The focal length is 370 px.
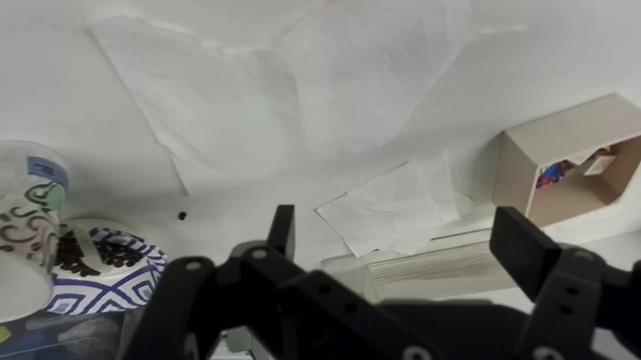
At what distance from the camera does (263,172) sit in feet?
1.248

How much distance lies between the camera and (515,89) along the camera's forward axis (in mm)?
378

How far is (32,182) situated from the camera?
27.2 centimetres

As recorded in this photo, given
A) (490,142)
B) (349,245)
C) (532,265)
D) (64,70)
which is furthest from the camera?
(349,245)

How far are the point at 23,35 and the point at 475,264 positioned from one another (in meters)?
0.601

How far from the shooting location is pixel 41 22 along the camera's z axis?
0.245 meters

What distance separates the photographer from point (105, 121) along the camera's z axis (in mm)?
303

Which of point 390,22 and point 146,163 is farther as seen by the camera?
point 146,163

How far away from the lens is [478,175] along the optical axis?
0.465 metres

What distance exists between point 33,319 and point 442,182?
0.517 metres

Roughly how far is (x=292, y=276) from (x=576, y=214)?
46.5 cm

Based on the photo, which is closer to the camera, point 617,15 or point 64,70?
point 64,70

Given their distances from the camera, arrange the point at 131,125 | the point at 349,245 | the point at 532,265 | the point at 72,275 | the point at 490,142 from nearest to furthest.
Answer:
the point at 532,265, the point at 131,125, the point at 72,275, the point at 490,142, the point at 349,245

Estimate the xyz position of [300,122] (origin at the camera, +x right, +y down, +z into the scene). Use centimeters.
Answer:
(-2.1, -5.6, 34.7)

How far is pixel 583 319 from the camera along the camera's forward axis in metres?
0.081

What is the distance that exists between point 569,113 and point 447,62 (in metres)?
0.178

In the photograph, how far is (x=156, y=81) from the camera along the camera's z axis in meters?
0.289

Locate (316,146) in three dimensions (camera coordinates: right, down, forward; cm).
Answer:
(-0.6, -3.5, 37.2)

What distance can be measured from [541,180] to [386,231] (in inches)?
8.00

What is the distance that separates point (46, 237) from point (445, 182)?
40.5 centimetres

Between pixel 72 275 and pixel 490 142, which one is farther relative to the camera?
pixel 490 142

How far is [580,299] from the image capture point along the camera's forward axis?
0.287 feet

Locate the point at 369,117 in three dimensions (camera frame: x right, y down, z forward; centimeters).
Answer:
(4.6, -6.3, 36.1)
